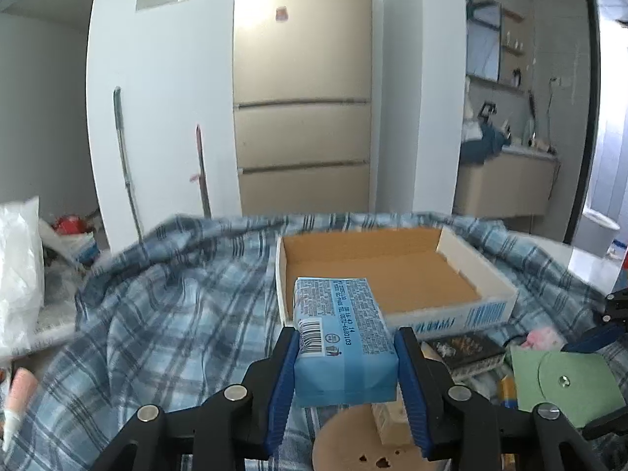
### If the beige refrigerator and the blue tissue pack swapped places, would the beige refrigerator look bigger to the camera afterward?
yes

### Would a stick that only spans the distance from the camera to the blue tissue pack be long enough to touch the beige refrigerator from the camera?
no

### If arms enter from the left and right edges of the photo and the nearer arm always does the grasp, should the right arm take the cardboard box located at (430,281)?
yes

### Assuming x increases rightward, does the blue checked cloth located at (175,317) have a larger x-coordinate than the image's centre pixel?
no

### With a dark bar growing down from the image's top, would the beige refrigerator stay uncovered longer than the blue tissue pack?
no

